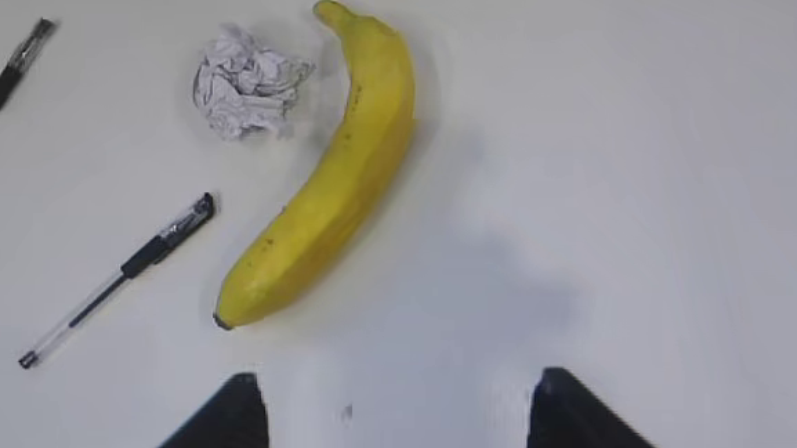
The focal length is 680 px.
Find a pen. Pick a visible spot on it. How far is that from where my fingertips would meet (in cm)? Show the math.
Where the fingertips would meet: at (392, 390), depth: about 12.1 cm
Pen: at (170, 238), depth: about 39.9 cm
Ahead = object depth - fingertip depth = 39.9 - 12.1 = 27.8 cm
Right of the fingertips: about -13.3 cm
Down from the fingertips: about -3.1 cm
Total distance = sqrt(ahead^2 + right^2 + down^2) = sqrt(27.8^2 + (-13.3)^2 + (-3.1)^2) = 31.0 cm
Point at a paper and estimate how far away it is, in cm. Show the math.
Pixel: (247, 83)
Edge pixels: (226, 138), (264, 46)
Size in pixels = sqrt((264 - 226)^2 + (138 - 46)^2) = 100 px
Actual size: about 5.5 cm
Depth = focal length * actual size / size in pixels = 680 * 5.5 / 100 = 37.4 cm
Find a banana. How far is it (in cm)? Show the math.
Pixel: (305, 238)
Edge pixels: (285, 306), (379, 21)
Size in pixels = sqrt((379 - 285)^2 + (306 - 21)^2) = 300 px
Actual size: about 16.4 cm
Depth = focal length * actual size / size in pixels = 680 * 16.4 / 300 = 37.2 cm
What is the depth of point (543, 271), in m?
0.35
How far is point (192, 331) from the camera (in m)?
0.39
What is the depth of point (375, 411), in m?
0.36
